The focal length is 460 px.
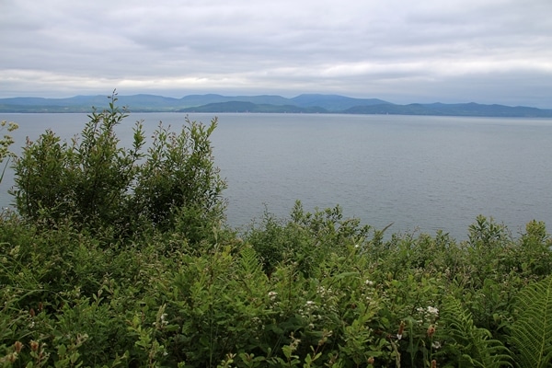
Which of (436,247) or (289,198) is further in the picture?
(289,198)

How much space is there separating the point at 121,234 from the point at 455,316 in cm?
562

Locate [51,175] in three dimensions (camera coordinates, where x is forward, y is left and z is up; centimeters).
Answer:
(788, 380, 15)

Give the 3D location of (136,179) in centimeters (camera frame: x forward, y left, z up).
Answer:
(867, 260, 8)

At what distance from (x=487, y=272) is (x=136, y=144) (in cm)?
613

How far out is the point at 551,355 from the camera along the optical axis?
3365 millimetres

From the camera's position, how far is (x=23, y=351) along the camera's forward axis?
10.9 feet

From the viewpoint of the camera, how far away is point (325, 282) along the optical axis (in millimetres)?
3721

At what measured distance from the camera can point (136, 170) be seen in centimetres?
857

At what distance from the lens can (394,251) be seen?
6633 mm

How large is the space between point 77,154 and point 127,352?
6152 millimetres

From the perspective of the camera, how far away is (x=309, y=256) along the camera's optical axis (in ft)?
17.6

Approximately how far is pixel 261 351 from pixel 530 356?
6.46 ft

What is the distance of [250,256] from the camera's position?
4.42m

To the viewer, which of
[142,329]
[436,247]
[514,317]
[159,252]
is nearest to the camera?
[142,329]

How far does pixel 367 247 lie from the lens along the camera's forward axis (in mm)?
6410

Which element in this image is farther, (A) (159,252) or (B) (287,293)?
(A) (159,252)

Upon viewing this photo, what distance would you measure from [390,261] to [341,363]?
2.69 metres

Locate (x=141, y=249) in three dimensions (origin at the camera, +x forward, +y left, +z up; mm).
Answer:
(6207, 1802, -879)

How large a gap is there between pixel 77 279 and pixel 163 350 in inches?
91.3

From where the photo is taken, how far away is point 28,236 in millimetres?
5570

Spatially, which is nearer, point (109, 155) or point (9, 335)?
point (9, 335)

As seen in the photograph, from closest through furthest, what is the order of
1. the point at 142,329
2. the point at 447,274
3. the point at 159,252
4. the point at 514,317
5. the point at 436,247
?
the point at 142,329 < the point at 514,317 < the point at 447,274 < the point at 159,252 < the point at 436,247
